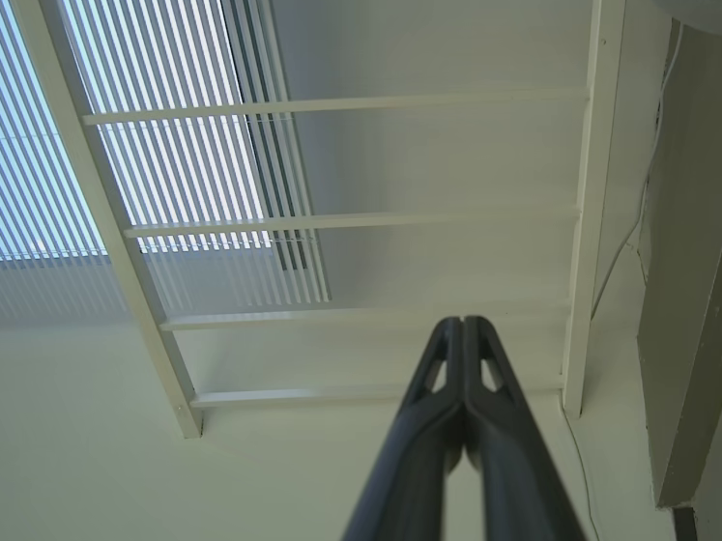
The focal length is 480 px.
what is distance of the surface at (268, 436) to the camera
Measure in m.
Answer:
1.109
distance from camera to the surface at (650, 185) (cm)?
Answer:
89.4
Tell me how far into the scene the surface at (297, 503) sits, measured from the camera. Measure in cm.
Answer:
104.0
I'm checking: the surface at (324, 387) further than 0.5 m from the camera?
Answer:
Yes.
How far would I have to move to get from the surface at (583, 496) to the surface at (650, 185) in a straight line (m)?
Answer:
0.669
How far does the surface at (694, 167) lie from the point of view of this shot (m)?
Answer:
0.714
